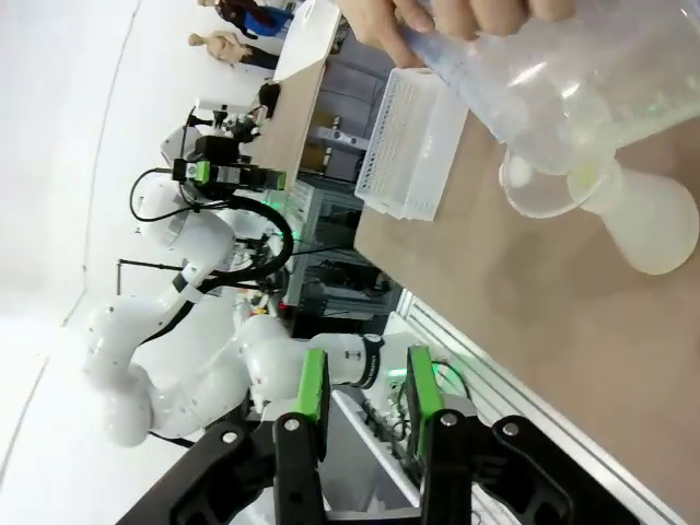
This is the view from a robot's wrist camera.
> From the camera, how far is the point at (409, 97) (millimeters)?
approx. 799 mm
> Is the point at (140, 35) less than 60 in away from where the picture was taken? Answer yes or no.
no
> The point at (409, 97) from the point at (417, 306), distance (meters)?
approx. 0.481 m
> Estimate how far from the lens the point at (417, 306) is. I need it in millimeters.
approx. 937 mm
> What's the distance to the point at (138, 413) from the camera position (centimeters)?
approx. 64.5 cm
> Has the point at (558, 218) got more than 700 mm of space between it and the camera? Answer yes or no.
no
